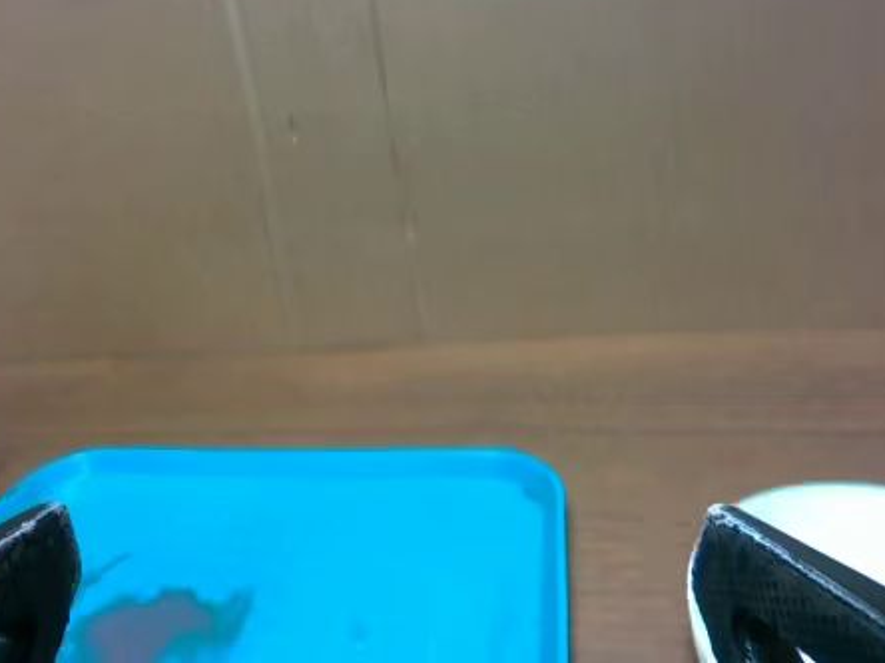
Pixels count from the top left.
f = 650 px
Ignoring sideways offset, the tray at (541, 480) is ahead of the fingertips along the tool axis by 10.1 in.
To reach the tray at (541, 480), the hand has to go right.
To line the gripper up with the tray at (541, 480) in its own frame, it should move 3.9 in to the right and 8.0 in down.
